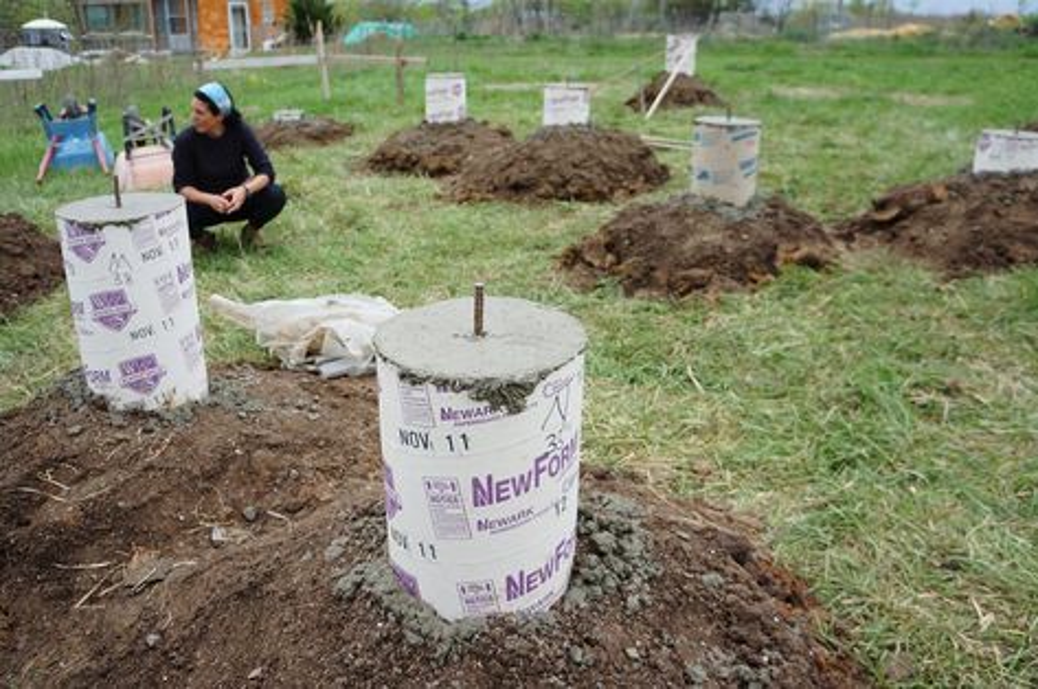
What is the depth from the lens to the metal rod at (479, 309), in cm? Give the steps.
Edge pixels: (479, 283), (478, 337)
Physical size parallel to the image plane ≈ 12.5 cm
Size in the image = √((479 − 478)² + (337 − 283)²) = 54 px
Focal length ≈ 850 px
Distance = focal length × physical size ÷ size in the image = 850 × 12.5 ÷ 54 = 196.8 cm
